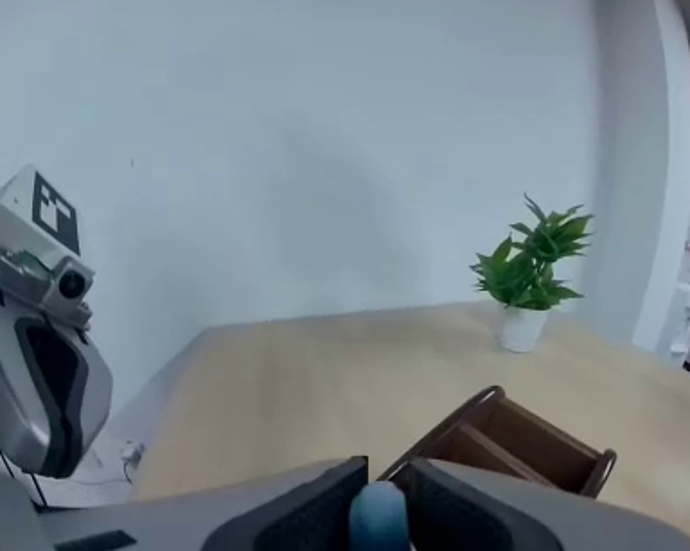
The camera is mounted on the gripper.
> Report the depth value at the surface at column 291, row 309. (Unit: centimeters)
67.4 centimeters.
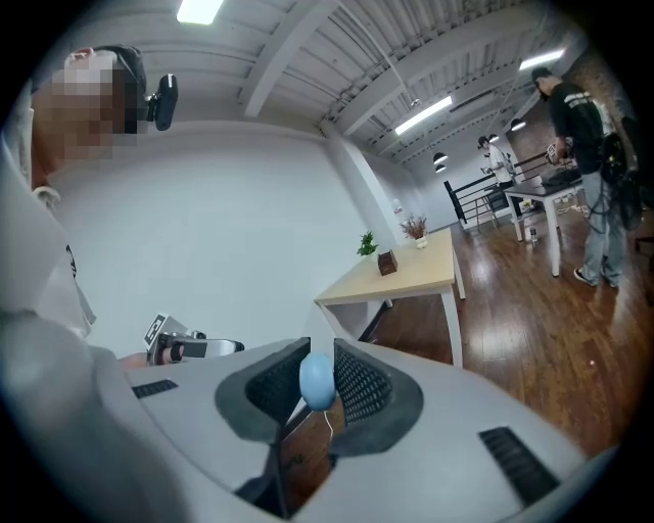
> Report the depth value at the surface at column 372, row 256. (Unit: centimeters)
139.9 centimeters.
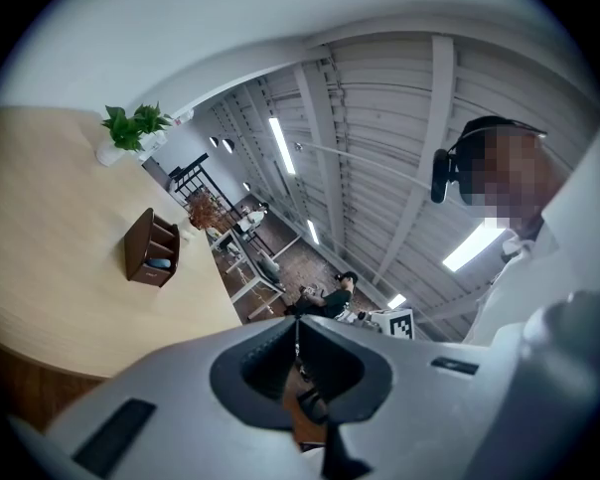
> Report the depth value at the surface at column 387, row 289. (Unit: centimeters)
379.8 centimeters.
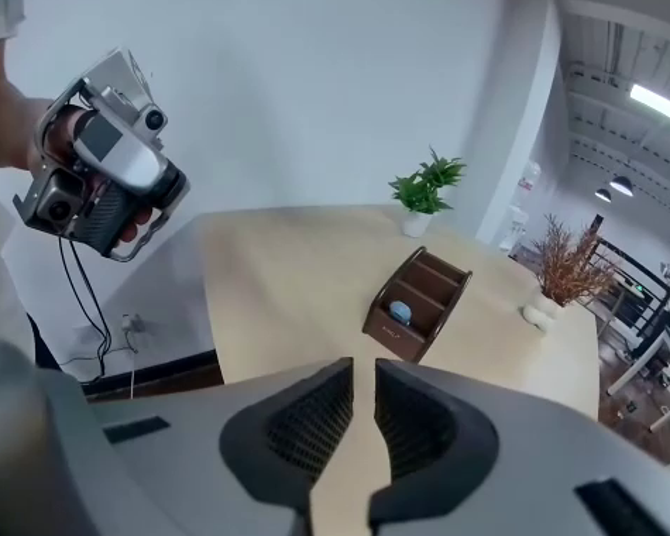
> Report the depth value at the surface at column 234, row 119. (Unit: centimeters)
50.2 centimeters.
